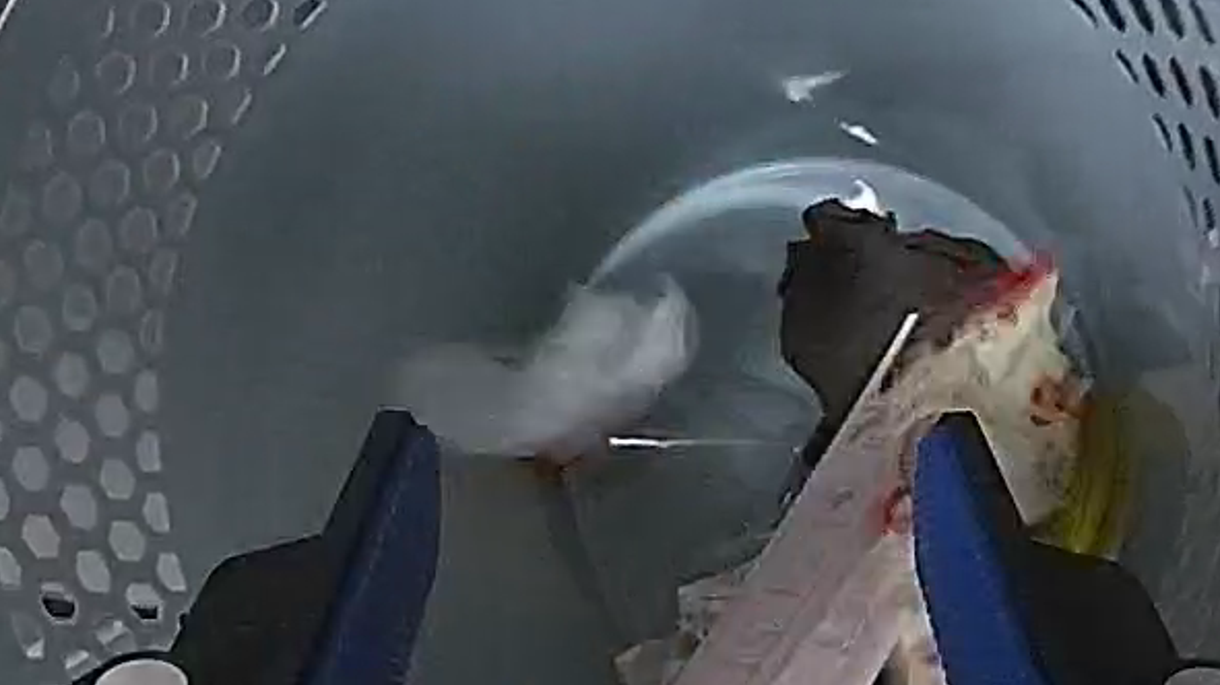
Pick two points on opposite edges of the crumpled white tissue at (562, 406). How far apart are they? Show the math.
Real size ≈ 3.9 cm
Edges: (535, 336), (581, 456)
Size in the image = sqrt((581 - 535)^2 + (456 - 336)^2) = 129 px
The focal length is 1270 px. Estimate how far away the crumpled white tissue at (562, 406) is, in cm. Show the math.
Depth = focal length * real size / size in the image = 1270 * 3.9 / 129 = 38.4 cm
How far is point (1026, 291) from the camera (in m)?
0.315
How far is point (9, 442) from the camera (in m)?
0.227
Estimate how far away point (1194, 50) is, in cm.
18.0
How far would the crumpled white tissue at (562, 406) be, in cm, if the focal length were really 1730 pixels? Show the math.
Depth = focal length * real size / size in the image = 1730 * 3.9 / 129 = 52.3 cm
